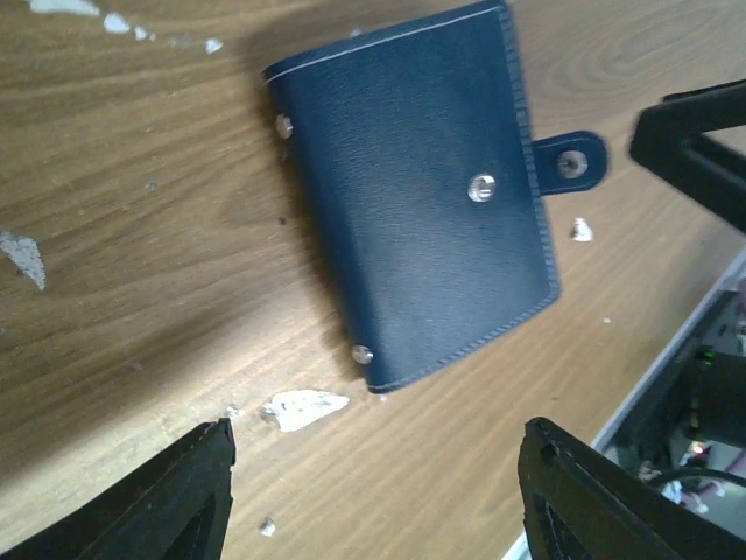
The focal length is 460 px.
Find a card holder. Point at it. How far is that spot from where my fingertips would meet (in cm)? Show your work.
Where the fingertips would meet: at (374, 449), depth ≈ 9.5 cm
Card holder: at (405, 127), depth ≈ 13.2 cm
Forward = object depth - fingertip depth = 13.2 - 9.5 = 3.7 cm
Right of the fingertips ≈ 0.9 cm
Down from the fingertips ≈ -8.0 cm
Straight-line distance = sqrt(forward^2 + right^2 + down^2) = sqrt(3.7^2 + 0.9^2 + (-8.0)^2) = 8.9 cm
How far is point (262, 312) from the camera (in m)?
0.14
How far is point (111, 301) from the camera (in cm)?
11.4
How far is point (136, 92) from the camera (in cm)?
11.4
